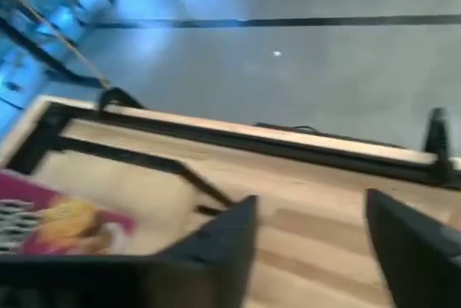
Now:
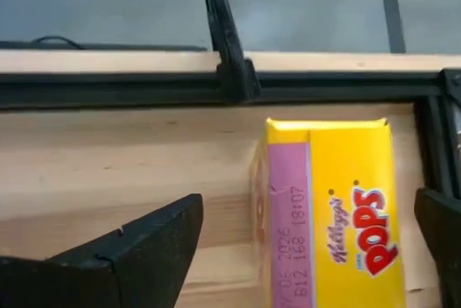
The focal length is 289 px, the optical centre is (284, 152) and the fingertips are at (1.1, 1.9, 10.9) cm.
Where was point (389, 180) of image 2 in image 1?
out of view
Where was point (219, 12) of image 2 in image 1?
[442, 135]
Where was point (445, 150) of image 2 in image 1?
out of view
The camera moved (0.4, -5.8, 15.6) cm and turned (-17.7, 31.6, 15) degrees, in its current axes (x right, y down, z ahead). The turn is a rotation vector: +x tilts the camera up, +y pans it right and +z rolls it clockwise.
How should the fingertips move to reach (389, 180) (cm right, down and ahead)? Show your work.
Match in image 1: out of view, so can't triangulate
Depth by eye: about 9.1 cm
Right of the camera = (x - centre x) * depth / focal length = (389 - 284) * 9.1 / 289 = 3.3 cm
Down from the camera = (y - centre y) * depth / focal length = (180 - 152) * 9.1 / 289 = 0.9 cm
Offset = (right, down, depth) - fingertips = (3.3, 0.9, 9.1) - (1.1, 1.9, 10.9) = (2.2, -1.0, -1.8) cm
If I closed now, would that point be between the fingertips? maybe
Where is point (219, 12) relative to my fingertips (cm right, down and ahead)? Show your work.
Match in image 1: (442, 135)
Lens distortion: small
Without the rotation = (442, 135) rotated by (17.7, -31.6, -15) degrees = (254, 28)
Shift in x = 254 - 219 = 35 px
Pixels from centre = 254 - 284 = -30 px
Depth = (focal length * move right - pixels from centre * move ahead) / shift = (289 * 0.4 - (-30) * 15.6) / 35 = (115.6 - (-468)) / 35 = 583.6 / 35 = 16.7 cm
Right of the camera = (x - centre x) * depth / focal length = (219 - 284) * 16.7 / 289 = -3.8 cm
Down from the camera = (y - centre y) * depth / focal length = (12 - 152) * 16.7 / 289 = -8.1 cm
Offset = (right, down, depth) - fingertips = (-3.8, -8.1, 16.7) - (1.1, 1.9, 10.9) = (-4.9, -10.0, 5.8) cm
If I closed now, would that point be between the fingertips? no
